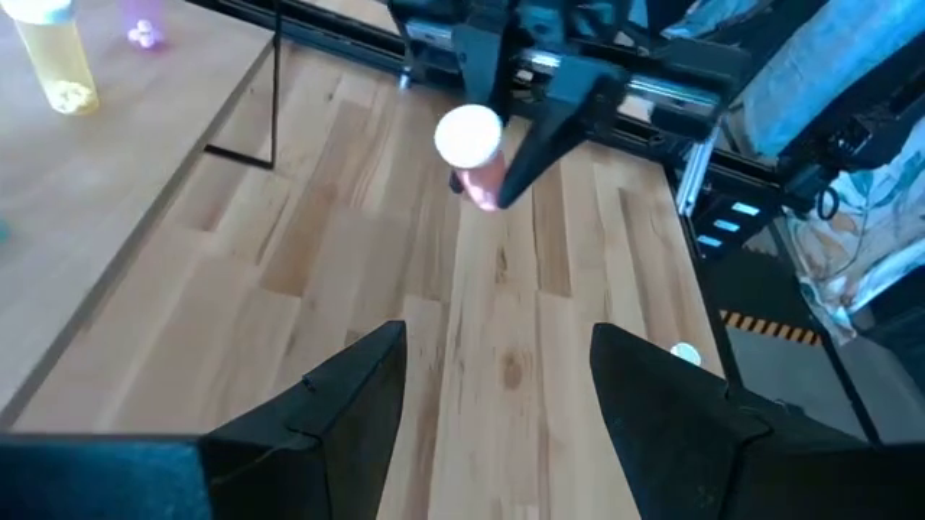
Question: To drag a cursor across this photo from the pink bottle at (152,33) to the white cap at (473,122), which way would you move the mouse, right or left?
Answer: right

Question: If this photo were flipped top-to-bottom, would the pink bottle at (152,33) be to the right or left of the white cap at (473,122)?
Answer: left

Question: If paint floods the photo upward from the bottom, does the pink bottle at (152,33) stay clear of it longer than the white cap at (473,122)?
Answer: yes

Question: When painting this scene from back to front, would the white cap at (473,122) be painted before the pink bottle at (152,33)?
Answer: no

